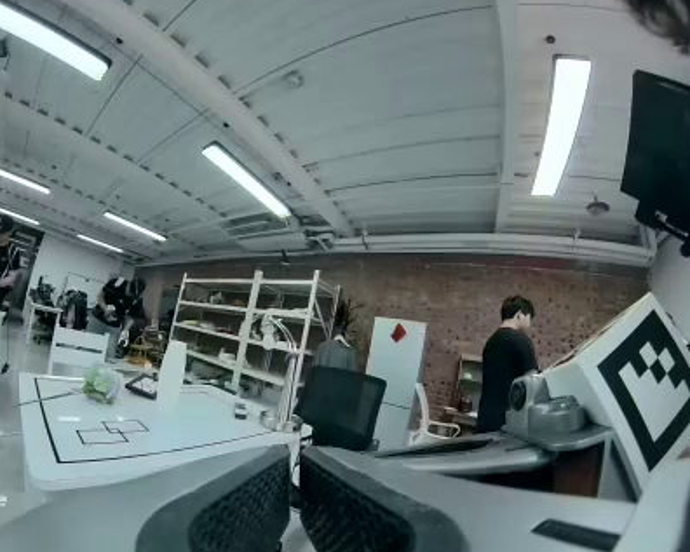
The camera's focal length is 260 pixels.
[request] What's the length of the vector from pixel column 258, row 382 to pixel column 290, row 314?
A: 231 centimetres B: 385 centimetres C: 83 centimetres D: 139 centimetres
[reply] D
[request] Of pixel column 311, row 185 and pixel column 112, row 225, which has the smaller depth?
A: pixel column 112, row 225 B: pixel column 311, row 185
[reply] B
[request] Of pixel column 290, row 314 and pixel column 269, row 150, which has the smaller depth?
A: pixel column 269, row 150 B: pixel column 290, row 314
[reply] A
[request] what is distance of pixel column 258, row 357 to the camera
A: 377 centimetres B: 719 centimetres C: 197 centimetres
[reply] A
